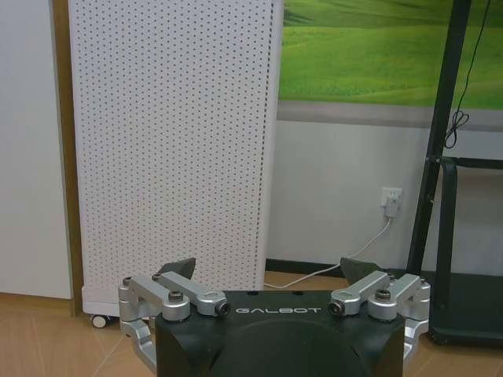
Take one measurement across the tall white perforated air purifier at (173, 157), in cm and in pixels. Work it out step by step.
Actual span: about 54.4 cm
Opposite edges: (77, 157), (272, 157)
Span in the image = 272 - 77 = 195 px
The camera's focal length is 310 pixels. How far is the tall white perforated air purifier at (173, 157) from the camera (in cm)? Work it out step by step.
Depth = focal length * actual span / span in the image = 310 * 54.4 / 195 = 86.5 cm
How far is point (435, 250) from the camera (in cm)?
136.0
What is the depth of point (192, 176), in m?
0.847
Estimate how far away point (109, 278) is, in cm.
93.4
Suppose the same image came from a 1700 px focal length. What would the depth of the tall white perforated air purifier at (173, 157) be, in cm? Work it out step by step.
Depth = focal length * actual span / span in the image = 1700 * 54.4 / 195 = 474.3 cm
